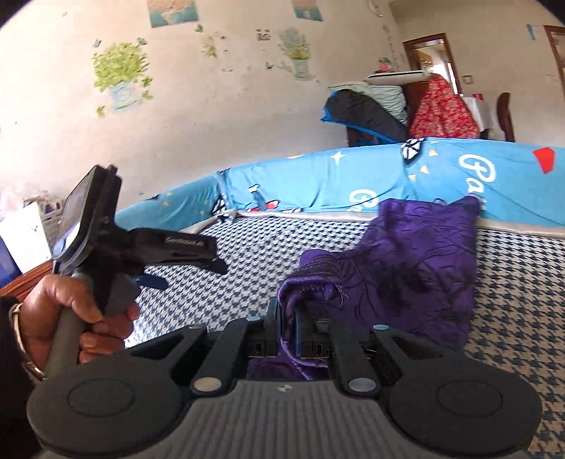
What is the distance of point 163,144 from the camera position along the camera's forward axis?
3.998ft

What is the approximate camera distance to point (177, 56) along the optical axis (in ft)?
3.698

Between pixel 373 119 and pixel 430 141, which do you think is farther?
pixel 373 119

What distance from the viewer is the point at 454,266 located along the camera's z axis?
0.952 feet

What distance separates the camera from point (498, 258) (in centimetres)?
32.7

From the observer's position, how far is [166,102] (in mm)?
1173

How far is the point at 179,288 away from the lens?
0.525 m

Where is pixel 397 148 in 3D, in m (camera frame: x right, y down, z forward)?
(0.271, -0.232, 0.557)

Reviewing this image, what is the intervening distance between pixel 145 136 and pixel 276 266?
44.13 inches

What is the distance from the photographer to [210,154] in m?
1.384

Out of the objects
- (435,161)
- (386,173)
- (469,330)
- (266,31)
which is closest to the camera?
(469,330)

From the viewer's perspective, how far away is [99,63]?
88.2cm

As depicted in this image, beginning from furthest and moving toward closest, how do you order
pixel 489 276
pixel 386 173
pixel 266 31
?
pixel 266 31
pixel 386 173
pixel 489 276

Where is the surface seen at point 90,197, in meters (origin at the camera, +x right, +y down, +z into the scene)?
(-0.157, -0.038, 0.169)

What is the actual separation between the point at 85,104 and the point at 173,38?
2.076ft

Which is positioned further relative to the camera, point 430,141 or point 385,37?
point 385,37

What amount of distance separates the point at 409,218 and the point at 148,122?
1.313m

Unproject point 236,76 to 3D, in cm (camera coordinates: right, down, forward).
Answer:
(-29.4, -103.8, 136.2)

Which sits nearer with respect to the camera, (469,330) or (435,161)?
(469,330)

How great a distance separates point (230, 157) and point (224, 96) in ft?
1.247

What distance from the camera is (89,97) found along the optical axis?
911 millimetres

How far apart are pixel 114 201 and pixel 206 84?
56.19 inches

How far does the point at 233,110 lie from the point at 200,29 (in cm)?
62.2
